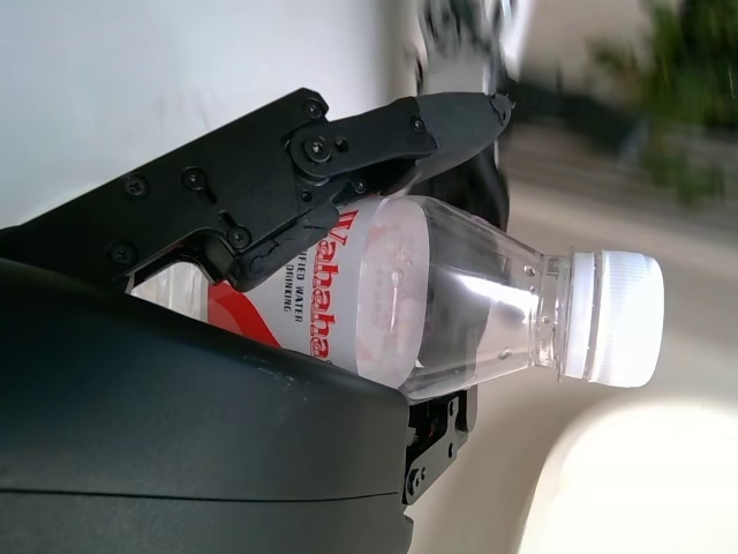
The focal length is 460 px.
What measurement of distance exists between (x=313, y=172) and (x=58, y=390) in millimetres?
53

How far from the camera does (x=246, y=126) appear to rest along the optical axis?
0.081m

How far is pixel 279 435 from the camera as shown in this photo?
0.070m

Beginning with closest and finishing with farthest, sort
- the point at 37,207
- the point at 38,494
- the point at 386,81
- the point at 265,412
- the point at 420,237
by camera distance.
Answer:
the point at 38,494 < the point at 265,412 < the point at 420,237 < the point at 37,207 < the point at 386,81

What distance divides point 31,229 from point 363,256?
0.057m

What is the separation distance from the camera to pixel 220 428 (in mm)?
63

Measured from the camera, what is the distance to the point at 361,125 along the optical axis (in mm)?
90

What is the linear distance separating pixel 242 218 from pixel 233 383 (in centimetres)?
2.9

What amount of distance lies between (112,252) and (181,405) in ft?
0.090

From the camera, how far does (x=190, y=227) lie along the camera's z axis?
75mm

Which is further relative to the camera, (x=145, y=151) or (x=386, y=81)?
(x=386, y=81)

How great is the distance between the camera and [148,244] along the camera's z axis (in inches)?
2.82

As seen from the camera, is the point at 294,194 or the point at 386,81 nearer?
the point at 294,194

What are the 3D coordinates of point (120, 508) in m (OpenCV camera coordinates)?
(-0.030, 0.027, 0.053)

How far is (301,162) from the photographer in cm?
8.4

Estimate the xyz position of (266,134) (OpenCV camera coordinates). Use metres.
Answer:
(-0.020, -0.026, 0.083)

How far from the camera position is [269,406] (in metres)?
0.068

